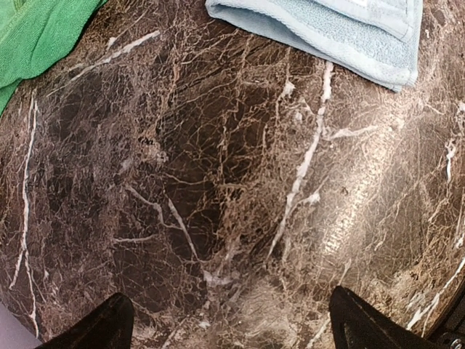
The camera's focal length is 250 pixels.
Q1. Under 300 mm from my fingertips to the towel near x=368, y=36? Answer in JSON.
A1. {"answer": true}

